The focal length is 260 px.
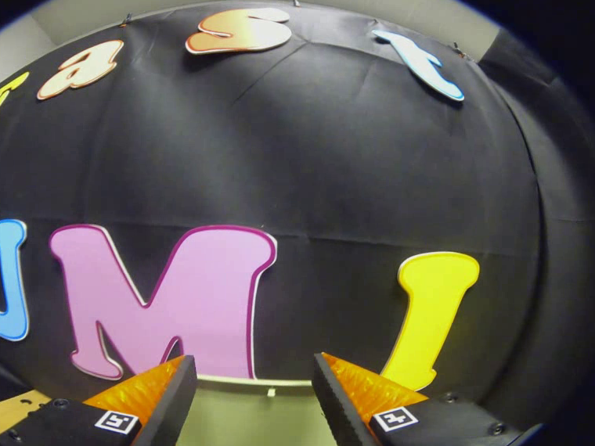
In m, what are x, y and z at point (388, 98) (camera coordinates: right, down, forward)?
(0.157, -0.229, 0.346)

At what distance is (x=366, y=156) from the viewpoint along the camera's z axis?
1.069 ft

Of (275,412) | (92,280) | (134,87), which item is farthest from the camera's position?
(134,87)

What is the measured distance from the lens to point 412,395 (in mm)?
78

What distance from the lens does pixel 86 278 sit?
25.3 cm

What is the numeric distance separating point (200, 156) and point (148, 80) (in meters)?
0.209

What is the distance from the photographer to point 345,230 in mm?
311

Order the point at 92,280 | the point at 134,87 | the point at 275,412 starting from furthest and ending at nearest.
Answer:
the point at 134,87
the point at 92,280
the point at 275,412

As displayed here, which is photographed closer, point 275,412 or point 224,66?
point 275,412

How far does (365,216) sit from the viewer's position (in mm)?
316

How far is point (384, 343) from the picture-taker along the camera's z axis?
0.311 m

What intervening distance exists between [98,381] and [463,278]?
64.3 cm

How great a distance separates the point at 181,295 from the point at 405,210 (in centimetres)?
31.8

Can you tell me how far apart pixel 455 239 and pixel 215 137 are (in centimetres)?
37.9

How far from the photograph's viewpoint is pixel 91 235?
0.850ft

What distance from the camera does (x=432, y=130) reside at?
1.150ft

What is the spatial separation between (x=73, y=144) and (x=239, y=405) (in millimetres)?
453

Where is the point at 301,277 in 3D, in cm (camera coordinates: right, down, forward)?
(0.5, 7.4, 30.0)

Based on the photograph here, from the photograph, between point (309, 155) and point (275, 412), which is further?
point (309, 155)

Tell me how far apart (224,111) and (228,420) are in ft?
1.293

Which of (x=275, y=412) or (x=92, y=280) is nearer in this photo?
(x=275, y=412)

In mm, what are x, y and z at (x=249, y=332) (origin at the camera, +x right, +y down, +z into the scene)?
(-56, 156, 285)

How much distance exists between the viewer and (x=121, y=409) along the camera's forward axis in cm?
5.2
